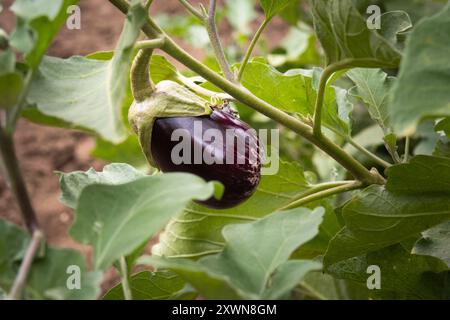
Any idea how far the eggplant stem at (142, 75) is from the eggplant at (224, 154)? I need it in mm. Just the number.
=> 90
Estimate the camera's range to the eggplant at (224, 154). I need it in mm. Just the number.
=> 859
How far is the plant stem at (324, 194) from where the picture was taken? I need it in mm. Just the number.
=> 954
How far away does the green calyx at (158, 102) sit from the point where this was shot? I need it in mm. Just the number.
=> 864
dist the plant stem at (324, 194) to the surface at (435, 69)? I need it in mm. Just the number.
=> 274
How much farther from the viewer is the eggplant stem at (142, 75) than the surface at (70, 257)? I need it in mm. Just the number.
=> 141
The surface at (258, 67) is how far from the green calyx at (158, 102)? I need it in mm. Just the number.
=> 133
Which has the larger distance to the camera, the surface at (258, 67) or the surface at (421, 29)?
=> surface at (258, 67)
